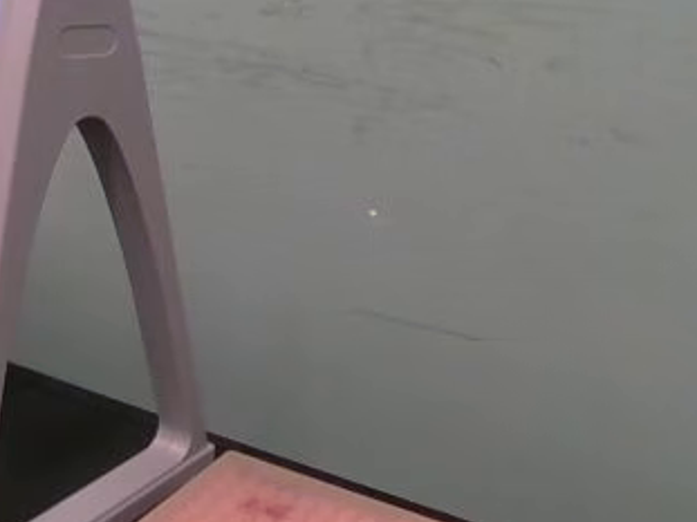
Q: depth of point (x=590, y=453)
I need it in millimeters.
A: About 690 millimeters.
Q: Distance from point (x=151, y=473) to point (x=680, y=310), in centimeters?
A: About 40.0 centimeters, straight-line.
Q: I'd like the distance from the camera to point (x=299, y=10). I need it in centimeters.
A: Depth: 70.2 centimeters.
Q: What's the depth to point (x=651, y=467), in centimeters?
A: That's 67.1 centimeters.
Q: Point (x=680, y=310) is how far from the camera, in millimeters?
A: The depth is 632 millimeters.
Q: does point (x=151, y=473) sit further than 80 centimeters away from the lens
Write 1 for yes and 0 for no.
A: 0
